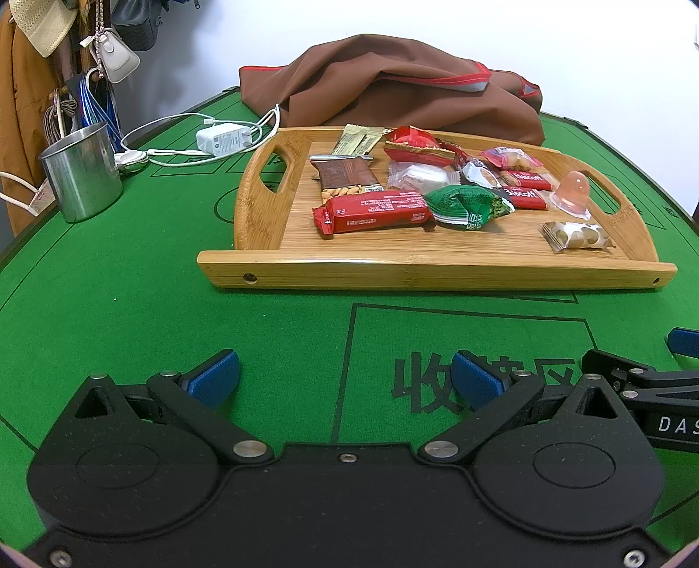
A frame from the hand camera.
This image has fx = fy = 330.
1. Judge whether pixel (251, 29) lies more than 30 centimetres away from the camera. (yes/no)
yes
2. Which of pixel (616, 361) and pixel (190, 275) is at the greater distance from the camera?
pixel (190, 275)
3. Is it pixel (532, 310) or pixel (565, 109) that's closer to the camera?
pixel (532, 310)
4. Estimate, in the real 3D scene, the distance from the felt seen at (131, 306) to pixel (251, 29). A rough figure will do. Write numbers in words.
eighty-three centimetres
5. What's the camera's distance to the felt seen at (131, 306)? A rough figure will do. Write numbers in words.
eighteen centimetres
